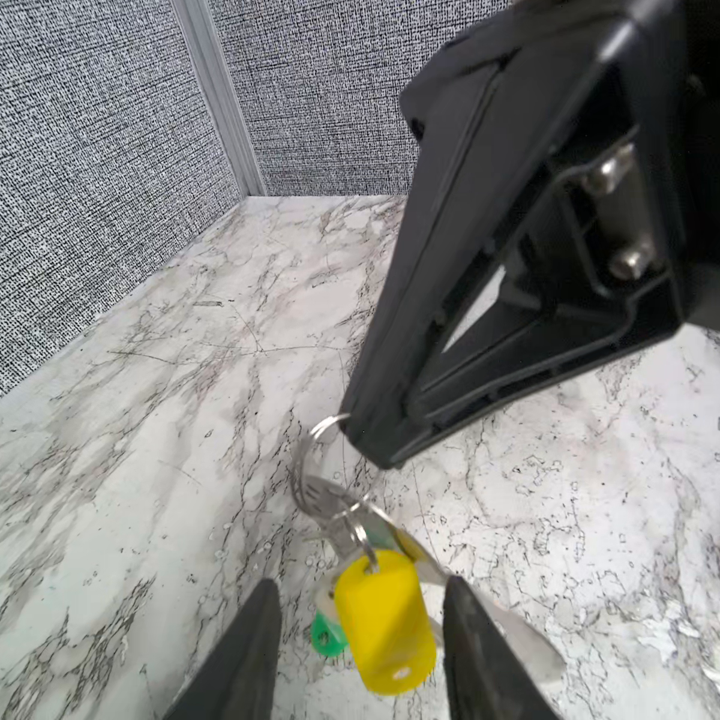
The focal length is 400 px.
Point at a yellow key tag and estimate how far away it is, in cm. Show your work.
Location: (382, 611)
Opposite edges: (344, 633), (426, 611)
Span in the image = sqrt((426 - 344)**2 + (633 - 611)**2) = 85 px
Actual span ~ 2.0 cm
Depth = focal length * actual span / span in the image = 400 * 2.0 / 85 = 9.4 cm
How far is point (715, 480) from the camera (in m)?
0.245
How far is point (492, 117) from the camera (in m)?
0.076
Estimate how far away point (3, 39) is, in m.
0.442
